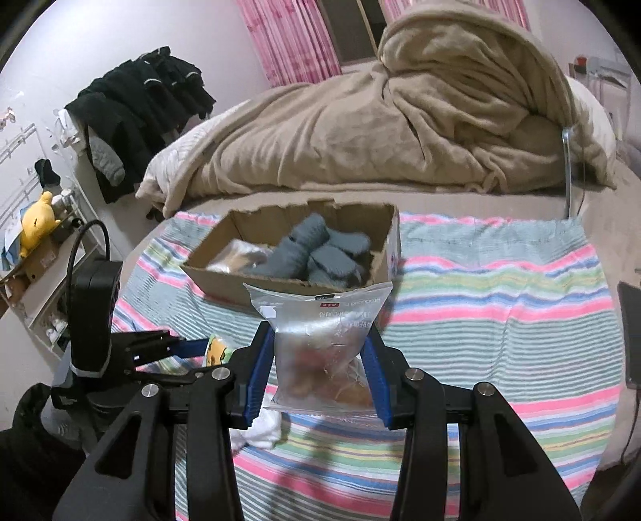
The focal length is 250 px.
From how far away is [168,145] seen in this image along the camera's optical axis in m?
1.38

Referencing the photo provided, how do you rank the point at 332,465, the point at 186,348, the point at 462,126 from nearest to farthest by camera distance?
1. the point at 332,465
2. the point at 186,348
3. the point at 462,126

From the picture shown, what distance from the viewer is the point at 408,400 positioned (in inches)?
2.48

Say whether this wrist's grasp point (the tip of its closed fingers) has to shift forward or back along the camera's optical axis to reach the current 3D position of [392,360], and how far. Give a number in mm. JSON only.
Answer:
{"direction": "back", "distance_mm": 49}

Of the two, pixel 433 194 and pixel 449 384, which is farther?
pixel 433 194

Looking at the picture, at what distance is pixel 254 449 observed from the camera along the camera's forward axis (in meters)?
0.16

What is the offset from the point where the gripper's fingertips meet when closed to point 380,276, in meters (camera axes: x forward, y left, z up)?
(0.064, -0.050, 0.026)

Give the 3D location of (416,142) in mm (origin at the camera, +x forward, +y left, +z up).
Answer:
(387, -183, 220)

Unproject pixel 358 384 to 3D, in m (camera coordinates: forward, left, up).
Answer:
(0.101, -0.019, -0.055)

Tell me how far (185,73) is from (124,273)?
1.53 meters

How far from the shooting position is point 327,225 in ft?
0.99

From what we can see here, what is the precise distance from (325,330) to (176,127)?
1.88 meters

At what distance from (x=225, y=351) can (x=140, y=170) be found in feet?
4.51

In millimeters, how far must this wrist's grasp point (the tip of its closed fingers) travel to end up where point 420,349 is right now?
112

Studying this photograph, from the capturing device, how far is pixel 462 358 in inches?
6.64

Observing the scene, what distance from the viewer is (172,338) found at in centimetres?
21.0

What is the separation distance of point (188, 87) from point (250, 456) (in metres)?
1.99

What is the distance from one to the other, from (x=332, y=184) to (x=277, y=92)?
0.43m

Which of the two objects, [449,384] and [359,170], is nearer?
[449,384]

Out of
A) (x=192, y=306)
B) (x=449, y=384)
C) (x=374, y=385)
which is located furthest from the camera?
(x=192, y=306)

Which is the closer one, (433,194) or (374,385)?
(374,385)

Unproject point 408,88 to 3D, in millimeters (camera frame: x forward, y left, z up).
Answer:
(366, -178, 338)

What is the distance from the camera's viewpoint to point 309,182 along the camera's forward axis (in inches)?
21.08

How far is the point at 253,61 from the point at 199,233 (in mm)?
2917

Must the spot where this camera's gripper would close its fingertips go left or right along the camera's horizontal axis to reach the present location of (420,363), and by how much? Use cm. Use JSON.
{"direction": "right", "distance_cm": 8.5}

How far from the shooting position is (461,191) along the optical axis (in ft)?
1.30

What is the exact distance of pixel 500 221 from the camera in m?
0.27
